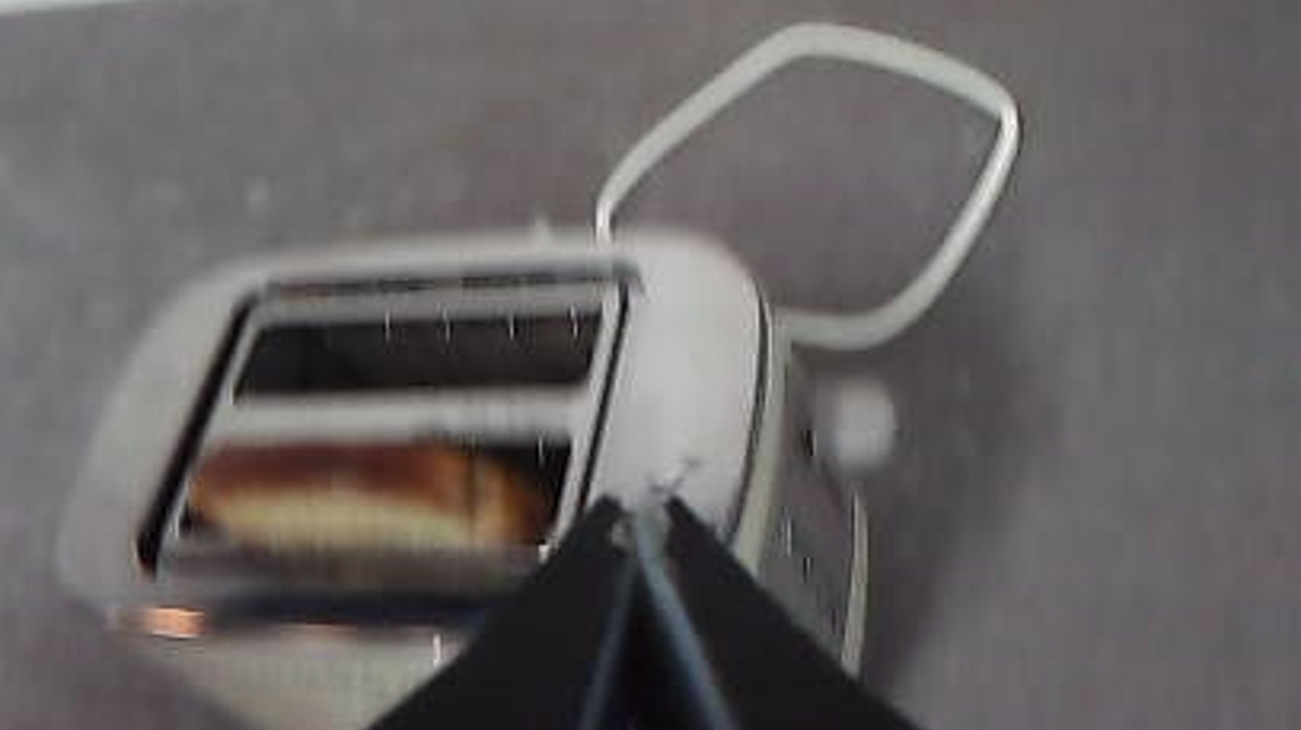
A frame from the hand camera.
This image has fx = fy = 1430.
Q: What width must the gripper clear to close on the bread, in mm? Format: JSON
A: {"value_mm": 35}
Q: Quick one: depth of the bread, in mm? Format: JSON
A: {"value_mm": 476}
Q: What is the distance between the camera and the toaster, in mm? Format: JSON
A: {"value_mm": 480}
